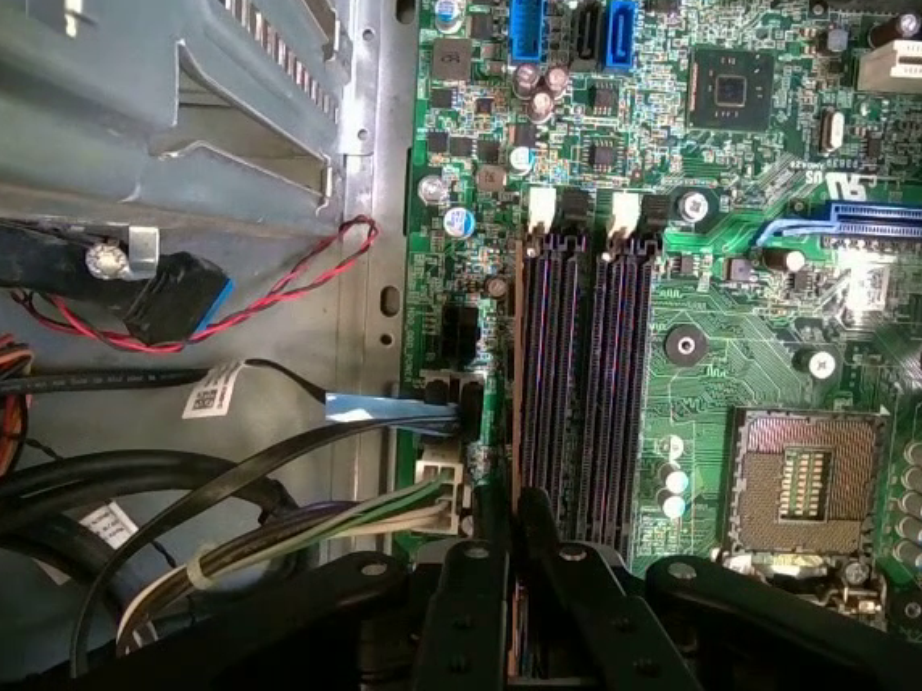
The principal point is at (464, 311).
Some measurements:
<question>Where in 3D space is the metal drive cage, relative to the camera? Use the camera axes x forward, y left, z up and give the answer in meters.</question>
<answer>(0.078, 0.034, 0.031)</answer>
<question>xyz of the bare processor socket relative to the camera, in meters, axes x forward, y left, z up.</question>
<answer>(0.184, -0.099, -0.048)</answer>
